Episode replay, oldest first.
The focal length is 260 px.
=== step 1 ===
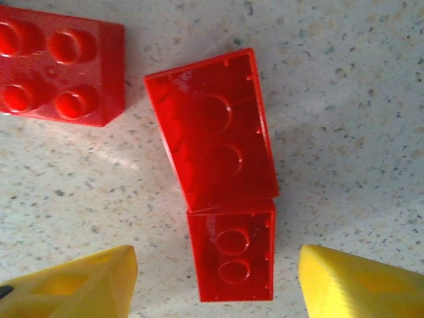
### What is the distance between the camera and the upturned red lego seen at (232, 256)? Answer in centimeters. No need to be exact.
10 cm

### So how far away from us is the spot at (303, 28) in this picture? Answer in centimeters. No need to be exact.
9 cm

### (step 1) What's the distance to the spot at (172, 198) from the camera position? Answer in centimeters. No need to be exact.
12 cm

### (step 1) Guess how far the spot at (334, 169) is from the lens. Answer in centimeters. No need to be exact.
11 cm

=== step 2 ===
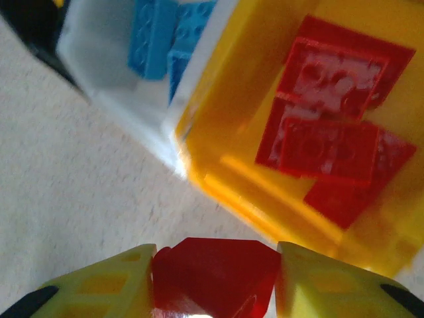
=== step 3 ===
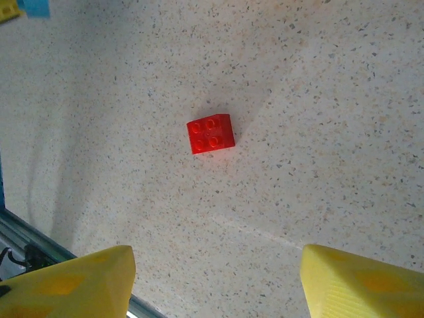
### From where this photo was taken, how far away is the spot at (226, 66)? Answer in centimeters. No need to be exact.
24 cm

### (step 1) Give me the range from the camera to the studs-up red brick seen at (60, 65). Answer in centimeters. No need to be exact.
8 cm

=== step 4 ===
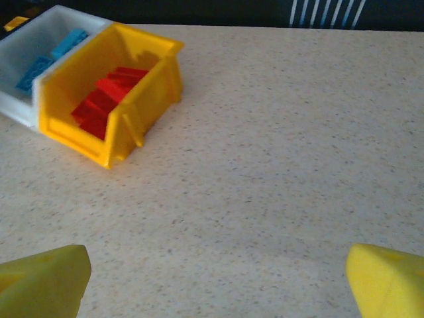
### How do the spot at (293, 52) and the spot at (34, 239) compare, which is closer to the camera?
the spot at (34, 239)

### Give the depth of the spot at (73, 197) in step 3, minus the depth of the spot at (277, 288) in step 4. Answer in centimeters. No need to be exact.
17 cm

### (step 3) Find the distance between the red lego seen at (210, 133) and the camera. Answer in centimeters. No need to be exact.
24 cm

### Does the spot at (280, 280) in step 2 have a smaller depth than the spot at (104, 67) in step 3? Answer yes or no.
yes

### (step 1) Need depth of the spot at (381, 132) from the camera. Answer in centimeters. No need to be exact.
10 cm

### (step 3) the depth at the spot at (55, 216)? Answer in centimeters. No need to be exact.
47 cm

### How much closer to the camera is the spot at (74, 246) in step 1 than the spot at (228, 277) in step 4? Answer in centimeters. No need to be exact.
12 cm

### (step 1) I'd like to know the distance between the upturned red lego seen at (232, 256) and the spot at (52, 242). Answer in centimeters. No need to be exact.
9 cm

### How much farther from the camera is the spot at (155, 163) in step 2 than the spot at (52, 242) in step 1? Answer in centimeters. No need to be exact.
12 cm

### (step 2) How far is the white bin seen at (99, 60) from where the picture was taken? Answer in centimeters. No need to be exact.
21 cm

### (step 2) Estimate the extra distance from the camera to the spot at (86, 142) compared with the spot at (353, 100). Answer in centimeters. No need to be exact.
16 cm

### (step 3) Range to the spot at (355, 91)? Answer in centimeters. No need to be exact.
19 cm

